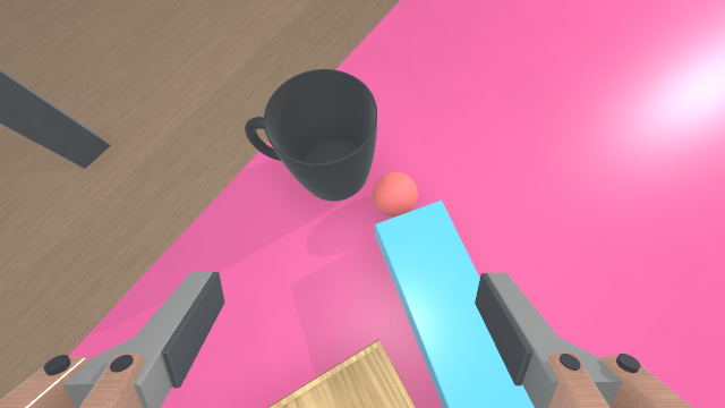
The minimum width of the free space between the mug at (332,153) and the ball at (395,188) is 1.1 centimetres.
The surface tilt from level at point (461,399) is 0°.
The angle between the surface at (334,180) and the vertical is 3°.
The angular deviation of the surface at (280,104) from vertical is 1°.
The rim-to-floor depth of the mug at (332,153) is 9.4 centimetres.
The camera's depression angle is 69°.
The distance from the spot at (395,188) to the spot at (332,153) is 9.6 centimetres.
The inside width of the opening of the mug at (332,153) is 8.7 centimetres.
